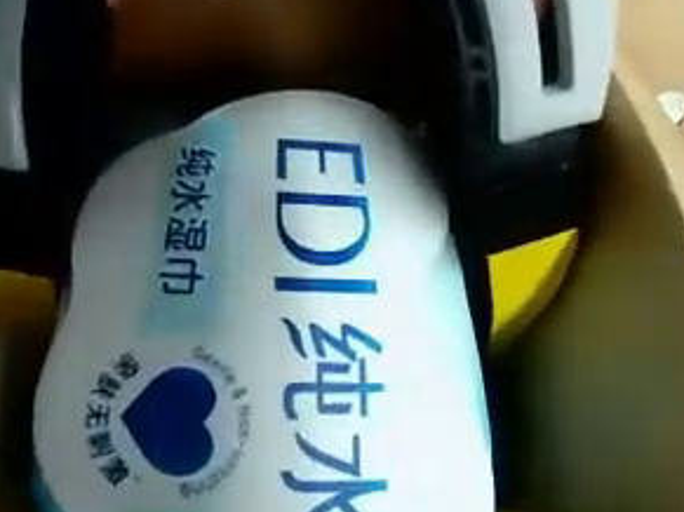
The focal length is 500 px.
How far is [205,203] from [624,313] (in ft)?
0.272

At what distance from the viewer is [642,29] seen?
11.5 cm

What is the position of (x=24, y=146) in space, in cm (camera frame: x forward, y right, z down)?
(6.2, -4.7, -1.7)

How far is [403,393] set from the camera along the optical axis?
75mm

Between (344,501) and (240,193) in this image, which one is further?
(240,193)

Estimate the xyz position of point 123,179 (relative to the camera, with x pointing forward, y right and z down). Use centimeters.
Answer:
(8.8, -4.2, -1.5)

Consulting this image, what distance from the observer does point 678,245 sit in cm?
7.6

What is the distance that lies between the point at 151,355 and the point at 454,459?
50 mm

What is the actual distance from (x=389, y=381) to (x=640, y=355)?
0.050 meters

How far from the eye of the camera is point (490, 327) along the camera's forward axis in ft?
0.344

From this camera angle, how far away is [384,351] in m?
0.077

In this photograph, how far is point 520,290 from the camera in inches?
3.89

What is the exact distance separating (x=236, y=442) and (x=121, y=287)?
32mm

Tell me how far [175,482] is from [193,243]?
0.130 ft

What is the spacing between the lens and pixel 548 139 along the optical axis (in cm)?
7.7

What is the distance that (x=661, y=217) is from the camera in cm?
8.0

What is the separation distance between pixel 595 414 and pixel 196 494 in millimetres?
78

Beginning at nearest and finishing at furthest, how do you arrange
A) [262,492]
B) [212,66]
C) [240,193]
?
[262,492], [240,193], [212,66]

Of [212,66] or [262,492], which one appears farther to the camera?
[212,66]

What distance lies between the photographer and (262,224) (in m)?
0.085

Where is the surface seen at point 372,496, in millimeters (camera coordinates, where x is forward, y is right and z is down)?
(65, 5, 34)

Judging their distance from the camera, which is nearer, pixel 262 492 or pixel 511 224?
pixel 262 492

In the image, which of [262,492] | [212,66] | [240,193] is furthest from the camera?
[212,66]
